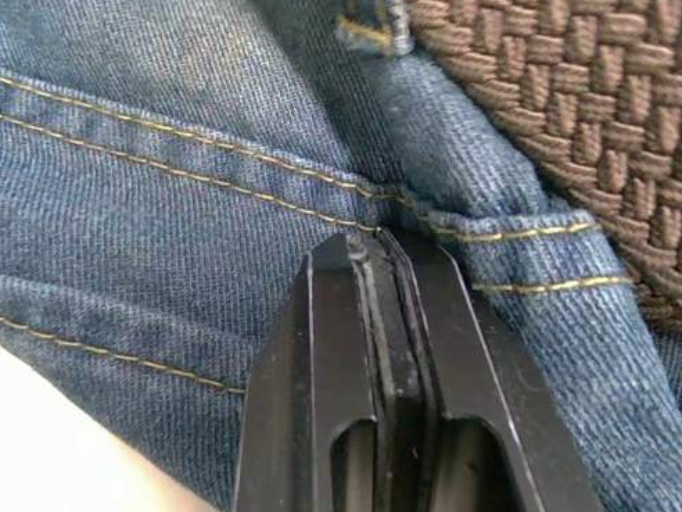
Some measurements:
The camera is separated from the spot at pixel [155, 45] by 0.097 m.
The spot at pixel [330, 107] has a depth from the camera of 0.097 m.
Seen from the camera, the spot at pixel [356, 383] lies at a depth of 0.059 m.
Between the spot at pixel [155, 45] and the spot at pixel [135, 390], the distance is 0.062 m.
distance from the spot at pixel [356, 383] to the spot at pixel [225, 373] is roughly 0.041 m
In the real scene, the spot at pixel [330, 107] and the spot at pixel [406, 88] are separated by 0.021 m, point to point.
